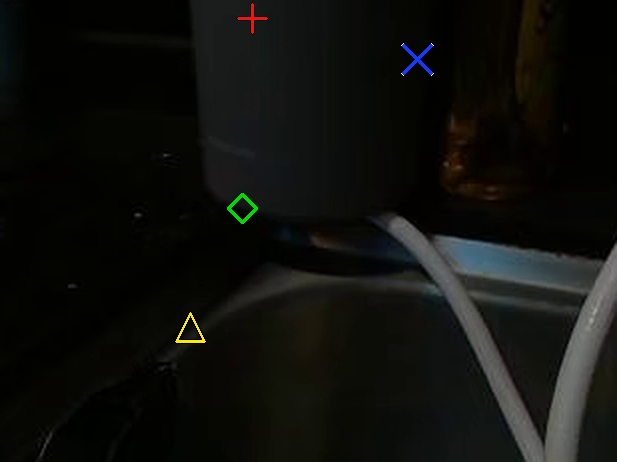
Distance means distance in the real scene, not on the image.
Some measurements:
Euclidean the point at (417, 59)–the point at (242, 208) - 111 mm
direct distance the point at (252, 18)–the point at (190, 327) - 139 mm
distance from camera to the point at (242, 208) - 402 mm
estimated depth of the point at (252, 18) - 361 mm
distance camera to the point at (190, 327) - 362 mm
